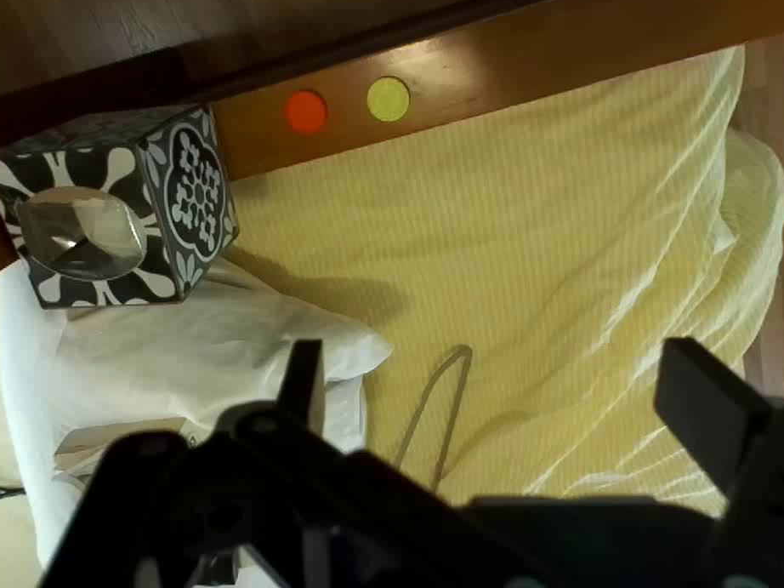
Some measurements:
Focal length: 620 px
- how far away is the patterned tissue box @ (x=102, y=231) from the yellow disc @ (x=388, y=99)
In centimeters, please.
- 24.4 centimeters
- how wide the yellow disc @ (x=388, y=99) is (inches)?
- Probably around 1.4 inches.
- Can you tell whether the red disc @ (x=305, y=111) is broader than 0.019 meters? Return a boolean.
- True
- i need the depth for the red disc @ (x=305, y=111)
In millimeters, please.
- Around 520 millimeters.
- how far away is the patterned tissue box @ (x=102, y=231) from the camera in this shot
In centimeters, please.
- Its depth is about 46.7 centimeters.
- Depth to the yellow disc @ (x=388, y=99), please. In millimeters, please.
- I'd say 506 millimeters.
